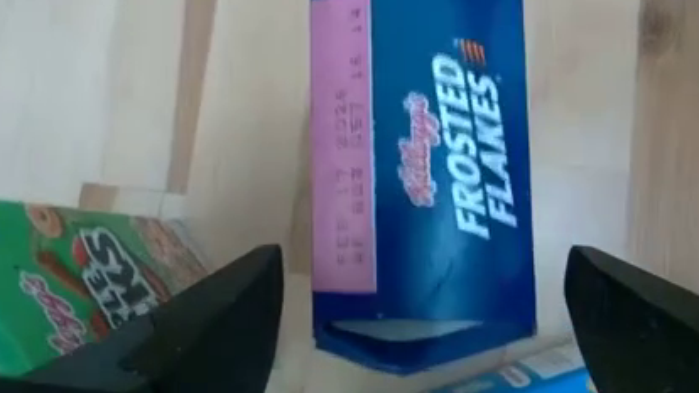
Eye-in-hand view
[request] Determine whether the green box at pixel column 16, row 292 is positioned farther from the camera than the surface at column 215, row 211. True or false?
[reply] false
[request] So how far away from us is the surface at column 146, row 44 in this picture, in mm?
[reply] 232 mm
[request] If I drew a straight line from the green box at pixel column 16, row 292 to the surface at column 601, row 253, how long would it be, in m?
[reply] 0.113 m
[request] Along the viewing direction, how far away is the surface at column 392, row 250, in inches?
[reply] 3.6 in
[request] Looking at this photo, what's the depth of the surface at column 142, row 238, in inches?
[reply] 7.0 in
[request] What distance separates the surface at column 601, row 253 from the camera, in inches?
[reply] 4.0 in
